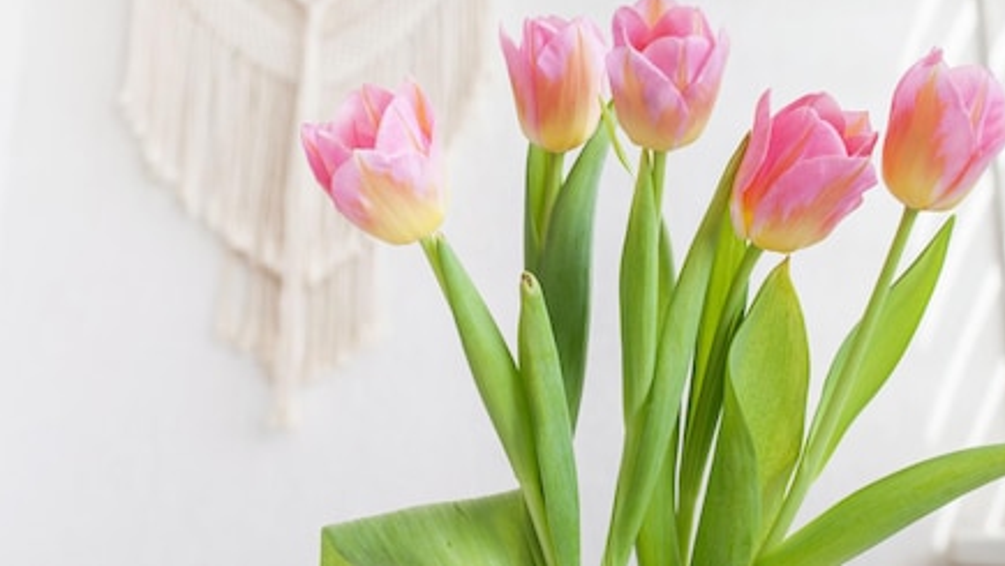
is the pink tulip at (382, 162) closer than 1.8 m to the camera
=> yes
Let me know the depth of the green stem at (842, 386). Tell me briefly.
=> 0.799 m.
Report the point-to-point distance between the green stem at (842, 386) and the spot at (352, 167). Tell me briefly.
=> Around 0.202 m.
Give me the range from the camera to the spot at (567, 216). Answer in a sentence.
=> It's about 0.832 m away.
Let me know the depth of the spot at (350, 158). Answer in a sentence.
=> Its depth is about 0.765 m.
How far is the spot at (352, 167) from where the picture was taken? Answer in a sentence.
=> It's 0.762 m away.
